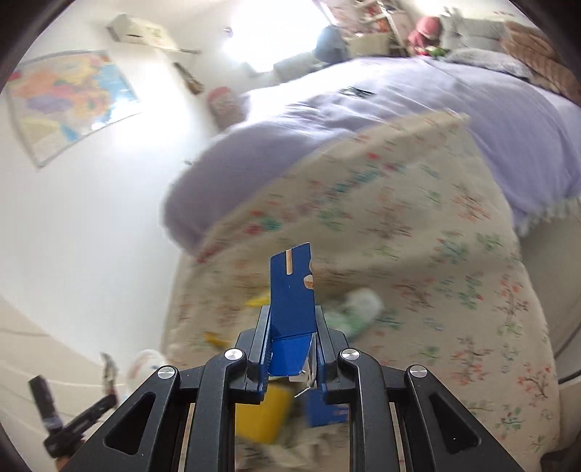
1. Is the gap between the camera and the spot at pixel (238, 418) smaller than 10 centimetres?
No
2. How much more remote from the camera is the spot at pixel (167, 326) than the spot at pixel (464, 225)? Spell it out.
Sixty-two centimetres
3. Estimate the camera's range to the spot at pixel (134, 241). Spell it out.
Eighty-two centimetres
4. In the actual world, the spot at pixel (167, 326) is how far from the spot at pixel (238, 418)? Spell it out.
Eighty-three centimetres
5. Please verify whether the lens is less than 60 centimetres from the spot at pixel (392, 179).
Yes
